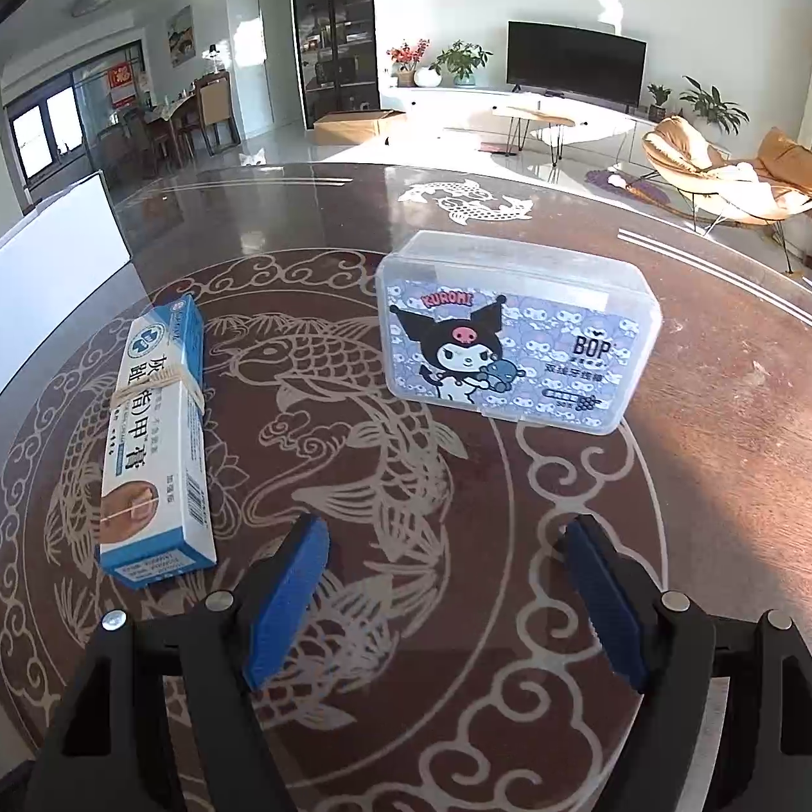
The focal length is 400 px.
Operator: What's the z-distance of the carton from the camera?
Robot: ~11.6 cm
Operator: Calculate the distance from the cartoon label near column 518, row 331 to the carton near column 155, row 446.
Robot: ~13.3 cm
